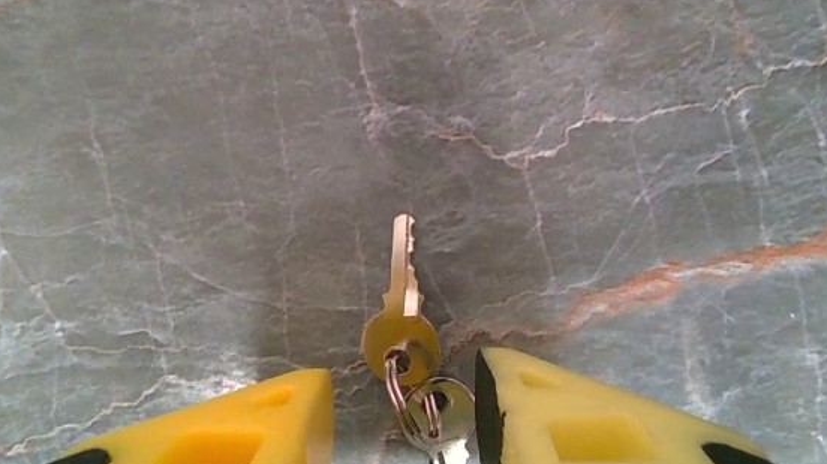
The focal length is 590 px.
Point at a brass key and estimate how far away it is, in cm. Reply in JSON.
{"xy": [397, 328], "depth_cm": 10.1}
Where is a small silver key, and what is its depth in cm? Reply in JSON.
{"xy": [441, 403], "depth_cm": 10.1}
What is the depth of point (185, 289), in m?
0.107
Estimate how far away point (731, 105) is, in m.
0.101
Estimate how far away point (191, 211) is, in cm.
10.6
